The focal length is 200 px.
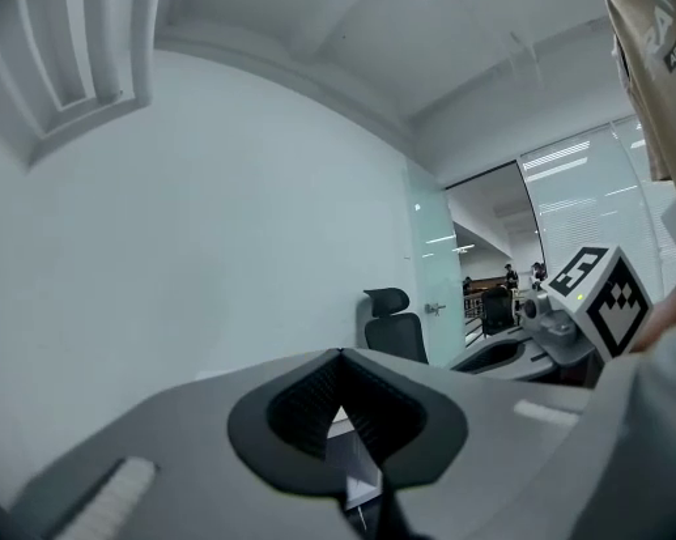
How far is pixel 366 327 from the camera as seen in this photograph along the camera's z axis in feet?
2.982

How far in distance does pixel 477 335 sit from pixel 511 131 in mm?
2982

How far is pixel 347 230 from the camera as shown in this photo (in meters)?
1.157

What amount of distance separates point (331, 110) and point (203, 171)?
3.593ft

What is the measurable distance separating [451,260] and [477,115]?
175.9 centimetres

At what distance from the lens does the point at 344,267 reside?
1111mm

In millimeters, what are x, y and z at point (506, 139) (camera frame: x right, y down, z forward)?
(1763, -1345, 1405)

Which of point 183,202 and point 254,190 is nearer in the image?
point 183,202

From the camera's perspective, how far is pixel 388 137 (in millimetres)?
1937

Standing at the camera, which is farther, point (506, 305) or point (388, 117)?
point (506, 305)

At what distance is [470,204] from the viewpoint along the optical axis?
304.2 cm

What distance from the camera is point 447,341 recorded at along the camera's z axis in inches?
63.29

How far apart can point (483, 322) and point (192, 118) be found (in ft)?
12.821

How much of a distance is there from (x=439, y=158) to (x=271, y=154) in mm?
2064

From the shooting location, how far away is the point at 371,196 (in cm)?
133.4

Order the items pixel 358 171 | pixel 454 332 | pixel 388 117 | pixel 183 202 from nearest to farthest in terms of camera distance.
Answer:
pixel 183 202, pixel 358 171, pixel 454 332, pixel 388 117

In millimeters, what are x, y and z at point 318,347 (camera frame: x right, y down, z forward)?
(-98, 385, 952)

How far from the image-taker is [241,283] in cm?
78.9

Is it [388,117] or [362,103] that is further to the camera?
[388,117]

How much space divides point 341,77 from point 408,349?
101.62 inches

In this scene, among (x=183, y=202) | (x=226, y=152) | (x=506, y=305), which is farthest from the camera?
(x=506, y=305)

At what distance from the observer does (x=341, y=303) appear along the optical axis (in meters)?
1.069

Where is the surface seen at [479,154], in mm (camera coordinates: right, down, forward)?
(1545, -1244, 1658)
